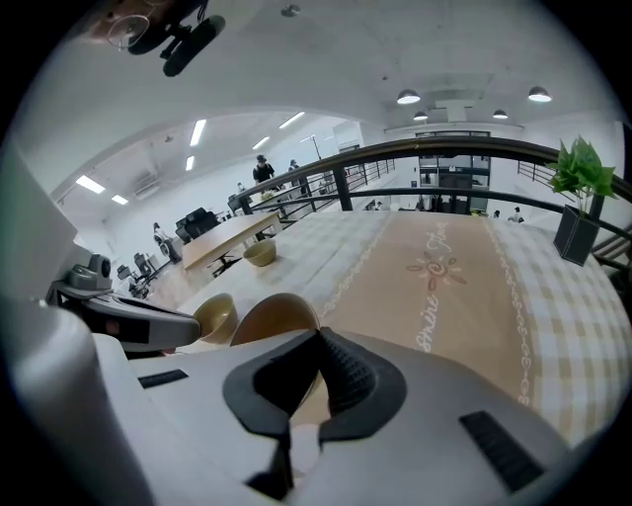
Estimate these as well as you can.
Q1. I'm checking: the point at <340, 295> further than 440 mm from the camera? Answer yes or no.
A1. no

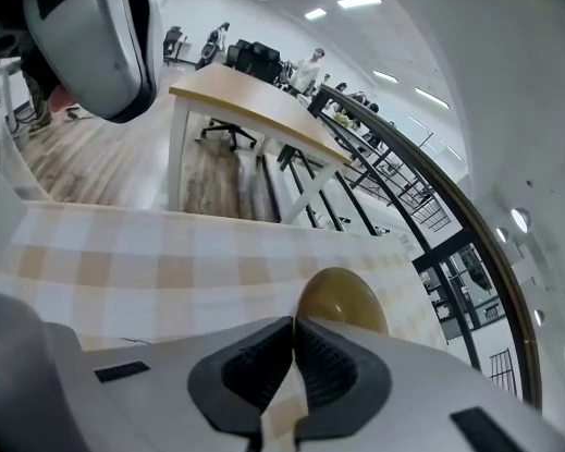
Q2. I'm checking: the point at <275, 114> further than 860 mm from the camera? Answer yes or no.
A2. no

